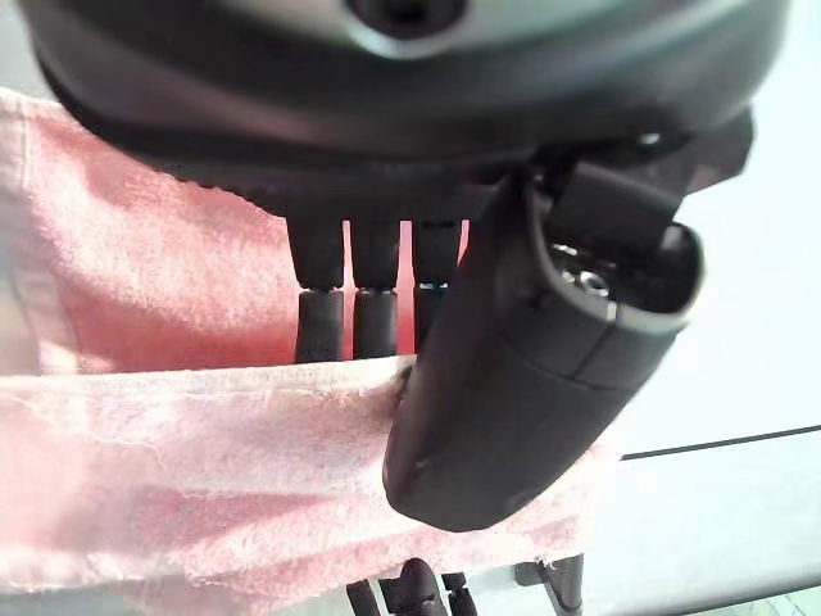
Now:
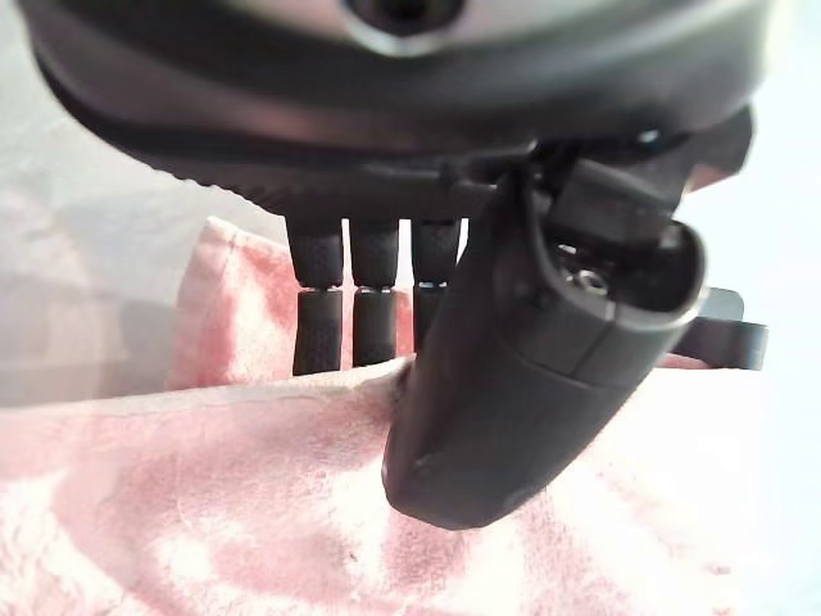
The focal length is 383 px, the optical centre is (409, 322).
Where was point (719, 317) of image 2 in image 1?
out of view
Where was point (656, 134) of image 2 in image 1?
on the gripper
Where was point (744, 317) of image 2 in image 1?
out of view
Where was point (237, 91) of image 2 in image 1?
on the gripper
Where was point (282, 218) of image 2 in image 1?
on the gripper
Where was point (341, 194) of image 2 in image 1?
on the gripper
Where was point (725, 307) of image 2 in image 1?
out of view
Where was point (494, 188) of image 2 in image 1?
on the gripper
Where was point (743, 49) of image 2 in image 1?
on the gripper
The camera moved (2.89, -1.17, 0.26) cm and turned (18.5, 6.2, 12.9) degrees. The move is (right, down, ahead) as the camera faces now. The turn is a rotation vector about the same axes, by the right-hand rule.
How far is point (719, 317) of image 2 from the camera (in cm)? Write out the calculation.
In image 1: out of view, so can't triangulate
Depth by eye: about 22.1 cm
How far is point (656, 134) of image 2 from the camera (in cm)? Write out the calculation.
In image 1: it moves with the camera, so can't triangulate
Depth by eye: about 5.4 cm
